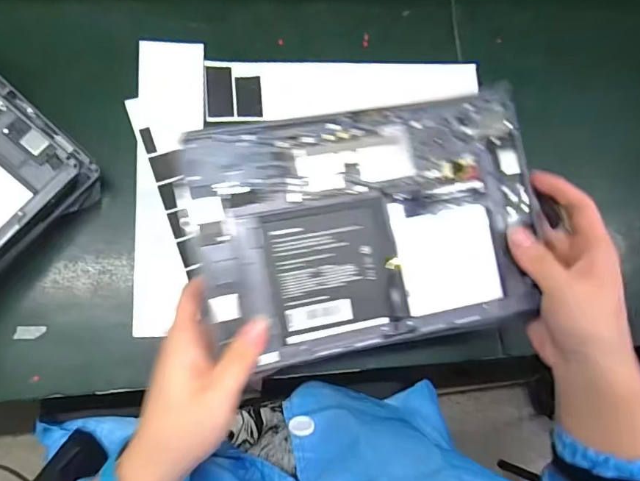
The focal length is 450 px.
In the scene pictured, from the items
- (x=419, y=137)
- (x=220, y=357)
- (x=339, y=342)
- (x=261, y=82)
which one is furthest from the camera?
(x=261, y=82)

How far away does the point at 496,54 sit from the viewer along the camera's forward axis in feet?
1.610

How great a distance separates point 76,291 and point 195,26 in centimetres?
26.7

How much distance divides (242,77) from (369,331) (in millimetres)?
265

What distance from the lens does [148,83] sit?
0.409m

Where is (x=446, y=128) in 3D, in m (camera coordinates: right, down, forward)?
(0.093, -0.083, 0.360)

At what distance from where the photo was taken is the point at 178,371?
0.894 ft

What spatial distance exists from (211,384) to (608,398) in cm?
28.3

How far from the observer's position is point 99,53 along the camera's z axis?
0.404 m

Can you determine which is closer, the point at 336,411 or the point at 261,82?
the point at 336,411

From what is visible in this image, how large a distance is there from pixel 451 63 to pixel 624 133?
295 mm

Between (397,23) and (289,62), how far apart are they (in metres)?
0.117

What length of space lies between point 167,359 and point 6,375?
17.3cm

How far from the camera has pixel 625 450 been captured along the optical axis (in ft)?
1.106

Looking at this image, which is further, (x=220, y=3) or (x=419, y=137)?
(x=220, y=3)

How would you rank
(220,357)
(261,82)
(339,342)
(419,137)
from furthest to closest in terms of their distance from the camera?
(261,82)
(419,137)
(339,342)
(220,357)

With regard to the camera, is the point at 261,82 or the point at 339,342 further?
the point at 261,82

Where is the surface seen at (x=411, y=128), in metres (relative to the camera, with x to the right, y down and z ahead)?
(0.066, -0.082, 0.353)

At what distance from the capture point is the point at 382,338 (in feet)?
1.062

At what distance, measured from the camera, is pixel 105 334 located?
361 mm

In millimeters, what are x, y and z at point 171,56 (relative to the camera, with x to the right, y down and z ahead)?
(-139, -169, 418)

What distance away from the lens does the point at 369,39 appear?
466 mm

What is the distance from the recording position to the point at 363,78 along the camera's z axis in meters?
0.444
